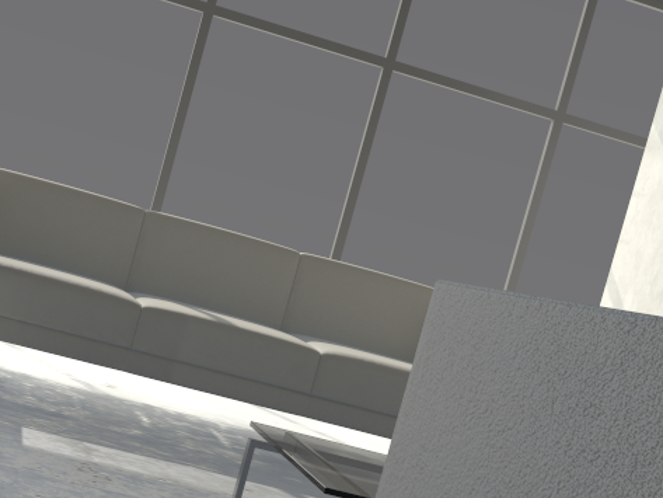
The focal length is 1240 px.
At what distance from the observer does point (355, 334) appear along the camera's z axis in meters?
4.43

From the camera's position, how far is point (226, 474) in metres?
3.26

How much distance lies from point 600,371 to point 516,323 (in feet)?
0.74

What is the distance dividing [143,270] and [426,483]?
109 inches

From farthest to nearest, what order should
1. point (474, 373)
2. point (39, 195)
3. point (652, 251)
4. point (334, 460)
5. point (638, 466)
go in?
point (652, 251) > point (39, 195) > point (334, 460) > point (474, 373) > point (638, 466)

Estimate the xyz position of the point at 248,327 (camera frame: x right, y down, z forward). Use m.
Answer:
(-0.25, 0.24, 3.76)

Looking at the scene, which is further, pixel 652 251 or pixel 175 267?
pixel 652 251

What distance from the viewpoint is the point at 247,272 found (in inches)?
170

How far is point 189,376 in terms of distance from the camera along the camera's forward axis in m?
3.69

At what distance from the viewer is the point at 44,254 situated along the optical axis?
13.6ft

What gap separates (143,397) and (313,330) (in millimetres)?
658

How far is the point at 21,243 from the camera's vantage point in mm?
4128

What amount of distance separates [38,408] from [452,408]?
7.11 ft

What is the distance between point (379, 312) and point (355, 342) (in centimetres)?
14

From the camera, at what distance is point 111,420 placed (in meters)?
3.66

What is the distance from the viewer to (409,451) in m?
1.66

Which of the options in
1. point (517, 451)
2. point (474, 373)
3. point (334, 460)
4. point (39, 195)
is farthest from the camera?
point (39, 195)

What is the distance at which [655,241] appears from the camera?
5.38 meters

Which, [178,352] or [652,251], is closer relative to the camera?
[178,352]

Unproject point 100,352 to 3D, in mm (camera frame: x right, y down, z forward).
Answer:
(-683, 306, 3622)

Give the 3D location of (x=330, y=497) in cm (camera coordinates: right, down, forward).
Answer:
(0, 68, 338)

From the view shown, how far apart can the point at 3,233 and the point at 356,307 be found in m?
1.26

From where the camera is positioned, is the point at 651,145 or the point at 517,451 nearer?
the point at 517,451
